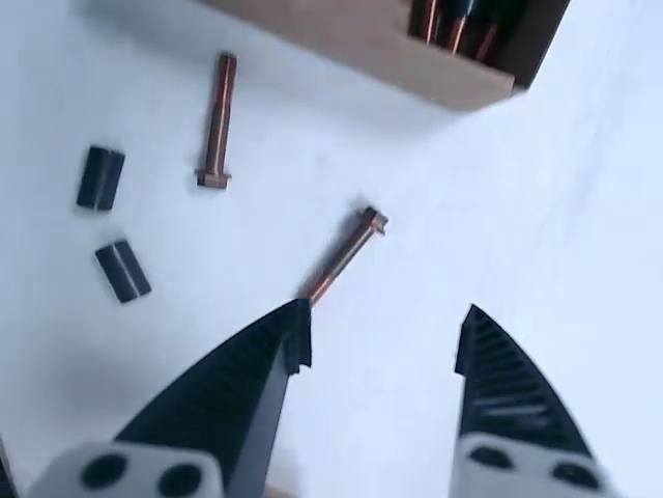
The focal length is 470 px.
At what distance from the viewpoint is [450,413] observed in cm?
27.9

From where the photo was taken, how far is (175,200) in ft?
0.856

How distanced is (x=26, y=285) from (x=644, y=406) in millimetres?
368

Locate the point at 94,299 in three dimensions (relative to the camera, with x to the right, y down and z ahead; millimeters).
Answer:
(-139, 28, 265)

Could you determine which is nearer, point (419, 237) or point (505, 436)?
point (505, 436)

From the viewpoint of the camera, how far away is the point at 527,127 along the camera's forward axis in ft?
0.862

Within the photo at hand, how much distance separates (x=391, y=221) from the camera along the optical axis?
266 millimetres

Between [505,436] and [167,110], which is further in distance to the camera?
[167,110]

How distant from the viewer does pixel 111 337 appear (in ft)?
0.880

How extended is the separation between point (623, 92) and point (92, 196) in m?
0.295

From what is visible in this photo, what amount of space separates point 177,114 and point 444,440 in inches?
9.57

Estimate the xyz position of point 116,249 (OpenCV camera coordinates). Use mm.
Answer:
(-119, 0, 249)

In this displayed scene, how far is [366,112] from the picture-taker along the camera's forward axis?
0.851 feet

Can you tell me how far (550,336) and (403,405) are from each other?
3.76 inches

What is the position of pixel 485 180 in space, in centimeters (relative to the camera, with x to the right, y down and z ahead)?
(8.2, -3.9, 26.5)

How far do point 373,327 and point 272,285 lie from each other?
0.063 m

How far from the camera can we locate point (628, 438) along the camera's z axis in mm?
284

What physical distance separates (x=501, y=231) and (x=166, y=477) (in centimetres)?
23.4

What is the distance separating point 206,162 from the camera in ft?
0.815

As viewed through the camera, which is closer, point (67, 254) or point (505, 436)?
point (505, 436)

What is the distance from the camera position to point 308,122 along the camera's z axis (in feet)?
0.850
